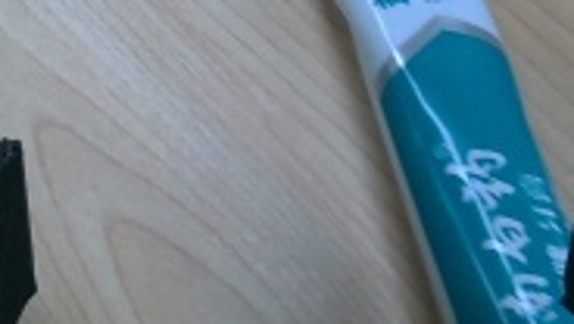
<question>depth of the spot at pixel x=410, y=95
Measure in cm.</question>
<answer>approximately 15.1 cm</answer>
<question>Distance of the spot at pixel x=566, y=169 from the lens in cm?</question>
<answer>approximately 17.3 cm</answer>
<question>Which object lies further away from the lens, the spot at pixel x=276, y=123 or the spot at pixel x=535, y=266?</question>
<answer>the spot at pixel x=276, y=123</answer>
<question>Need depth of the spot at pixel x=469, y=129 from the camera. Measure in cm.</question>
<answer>approximately 14.7 cm</answer>
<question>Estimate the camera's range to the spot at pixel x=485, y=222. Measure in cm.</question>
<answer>approximately 14.0 cm</answer>
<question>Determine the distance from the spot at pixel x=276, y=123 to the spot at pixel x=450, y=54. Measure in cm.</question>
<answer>approximately 4.3 cm</answer>
